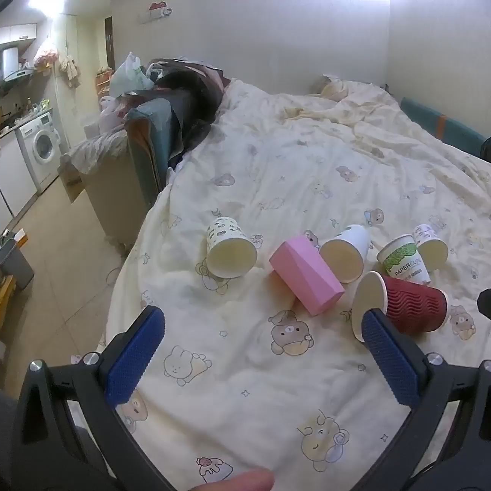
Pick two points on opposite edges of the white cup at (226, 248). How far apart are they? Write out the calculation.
Physical size ≈ 6.7 cm
Edges: (206, 264), (245, 235)
Size in pixels = √((245 − 206)² + (264 − 235)²) = 49 px
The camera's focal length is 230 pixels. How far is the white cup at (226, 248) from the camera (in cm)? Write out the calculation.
Depth = focal length × physical size ÷ size in pixels = 230 × 6.7 ÷ 49 = 31.4 cm
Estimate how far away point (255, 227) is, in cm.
41.1
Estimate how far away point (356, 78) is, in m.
1.316
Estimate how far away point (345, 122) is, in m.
1.001
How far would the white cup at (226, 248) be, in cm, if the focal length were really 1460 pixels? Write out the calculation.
Depth = focal length × physical size ÷ size in pixels = 1460 × 6.7 ÷ 49 = 199.6 cm
